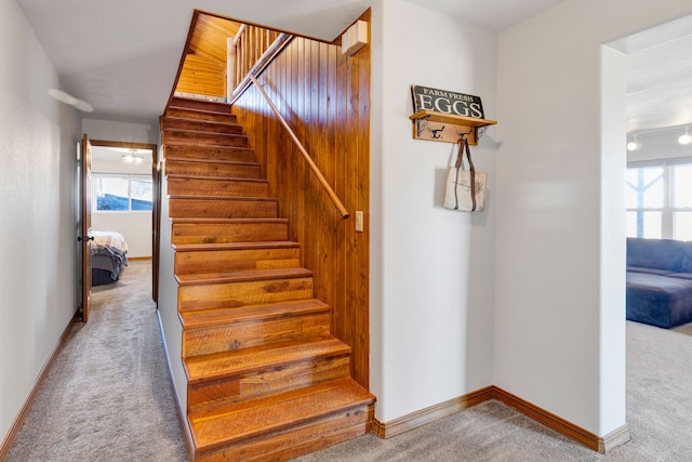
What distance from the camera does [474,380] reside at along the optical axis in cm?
242

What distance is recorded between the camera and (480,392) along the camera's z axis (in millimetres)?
2434

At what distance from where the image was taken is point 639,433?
6.91ft

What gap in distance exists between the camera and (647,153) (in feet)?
18.1

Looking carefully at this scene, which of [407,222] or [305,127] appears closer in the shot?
[407,222]

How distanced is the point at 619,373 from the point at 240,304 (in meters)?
2.15

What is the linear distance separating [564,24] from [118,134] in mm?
4650

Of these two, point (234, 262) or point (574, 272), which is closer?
point (574, 272)

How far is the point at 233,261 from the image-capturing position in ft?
9.37

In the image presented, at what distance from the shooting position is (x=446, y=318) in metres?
2.28

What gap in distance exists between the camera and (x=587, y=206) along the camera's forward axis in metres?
2.00

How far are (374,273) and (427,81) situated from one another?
3.51 ft

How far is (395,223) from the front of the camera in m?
2.07

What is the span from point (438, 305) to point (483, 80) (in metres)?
1.36

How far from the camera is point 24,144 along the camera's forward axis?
87.2 inches

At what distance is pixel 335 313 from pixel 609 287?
1.48 m

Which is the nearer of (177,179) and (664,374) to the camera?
(664,374)

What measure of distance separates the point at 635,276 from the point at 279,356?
455 centimetres

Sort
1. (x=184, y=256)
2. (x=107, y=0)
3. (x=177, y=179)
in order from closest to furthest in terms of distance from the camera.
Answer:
(x=107, y=0) < (x=184, y=256) < (x=177, y=179)

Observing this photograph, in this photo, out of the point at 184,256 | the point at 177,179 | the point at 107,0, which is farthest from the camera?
the point at 177,179

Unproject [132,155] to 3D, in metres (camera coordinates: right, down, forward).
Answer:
(-4.14, -1.47, 7.79)

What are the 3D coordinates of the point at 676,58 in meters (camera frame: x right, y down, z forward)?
(2.24, -1.17, 2.72)

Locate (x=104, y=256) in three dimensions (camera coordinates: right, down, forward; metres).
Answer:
(-3.67, 0.39, 6.10)
